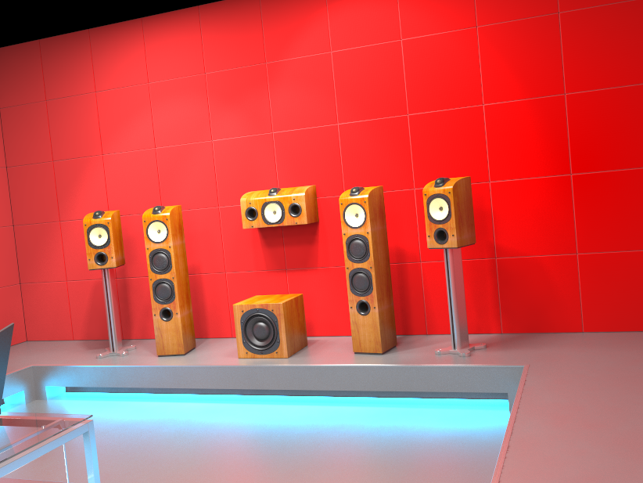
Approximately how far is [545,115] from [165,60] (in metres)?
2.81

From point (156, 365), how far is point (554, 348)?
252 cm

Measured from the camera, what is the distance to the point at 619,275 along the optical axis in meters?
4.29

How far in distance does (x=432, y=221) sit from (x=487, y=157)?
2.31ft

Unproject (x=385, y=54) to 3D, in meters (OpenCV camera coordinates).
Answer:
(0.43, -1.26, 4.66)

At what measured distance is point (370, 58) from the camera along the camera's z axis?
185 inches

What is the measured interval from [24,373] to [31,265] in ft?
4.20

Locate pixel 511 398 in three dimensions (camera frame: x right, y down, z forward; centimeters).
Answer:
(104, 86, 381)

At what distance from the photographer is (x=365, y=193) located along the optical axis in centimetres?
427

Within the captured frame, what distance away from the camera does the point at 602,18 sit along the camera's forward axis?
4.18 metres

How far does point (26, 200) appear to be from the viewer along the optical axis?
585cm

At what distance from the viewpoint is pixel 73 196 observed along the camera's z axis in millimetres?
5676

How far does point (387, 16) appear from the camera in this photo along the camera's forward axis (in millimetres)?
4630

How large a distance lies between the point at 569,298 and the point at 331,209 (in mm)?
1686

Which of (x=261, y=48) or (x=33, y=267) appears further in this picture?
(x=33, y=267)

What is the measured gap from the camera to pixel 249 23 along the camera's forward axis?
4981 mm

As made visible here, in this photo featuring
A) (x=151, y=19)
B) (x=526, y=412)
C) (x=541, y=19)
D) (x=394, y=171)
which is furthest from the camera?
(x=151, y=19)

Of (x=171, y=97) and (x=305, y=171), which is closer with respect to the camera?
(x=305, y=171)

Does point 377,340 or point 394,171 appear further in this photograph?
point 394,171

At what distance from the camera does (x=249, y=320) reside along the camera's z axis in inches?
179

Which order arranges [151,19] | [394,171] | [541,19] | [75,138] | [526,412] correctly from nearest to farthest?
[526,412], [541,19], [394,171], [151,19], [75,138]

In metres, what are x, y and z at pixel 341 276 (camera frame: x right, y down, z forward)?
(0.14, 0.25, 4.93)

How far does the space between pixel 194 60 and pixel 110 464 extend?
2961 millimetres
